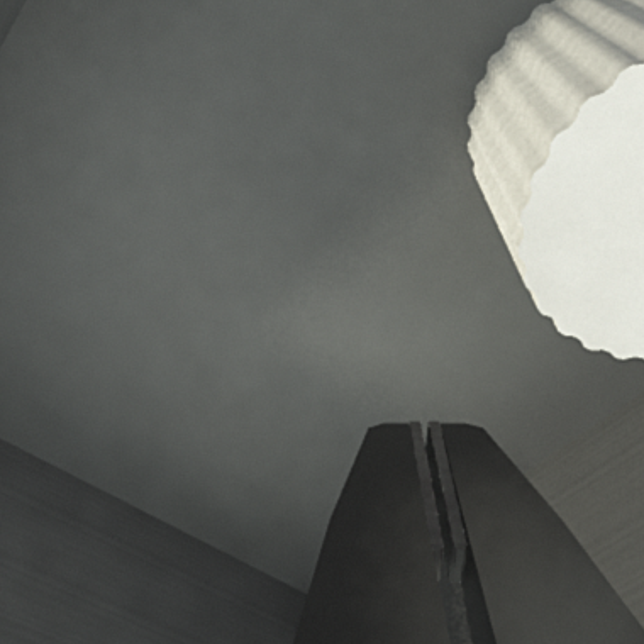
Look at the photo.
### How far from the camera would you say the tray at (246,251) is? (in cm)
10.3 centimeters

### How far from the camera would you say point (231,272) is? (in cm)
10.5 centimeters

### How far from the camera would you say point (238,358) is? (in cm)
11.4 centimeters

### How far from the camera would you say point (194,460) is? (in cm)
12.9 centimeters

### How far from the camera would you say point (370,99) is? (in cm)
8.9 centimeters

